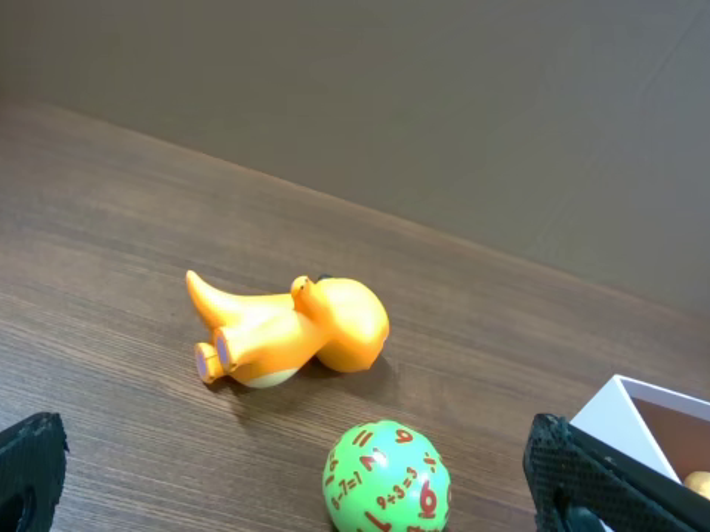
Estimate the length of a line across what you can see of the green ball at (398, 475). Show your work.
Actual size ≈ 6.3 cm
Edge pixels: (323, 475), (448, 475)
Size in pixels = 448 - 323 = 125 px
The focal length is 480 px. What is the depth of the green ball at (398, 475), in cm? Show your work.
Depth = focal length * actual size / size in pixels = 480 * 6.3 / 125 = 24.2 cm
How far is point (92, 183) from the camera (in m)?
0.490
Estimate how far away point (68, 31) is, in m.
0.579
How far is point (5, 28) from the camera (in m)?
0.588
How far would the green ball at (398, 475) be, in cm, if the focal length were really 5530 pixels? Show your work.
Depth = focal length * actual size / size in pixels = 5530 * 6.3 / 125 = 278.7 cm
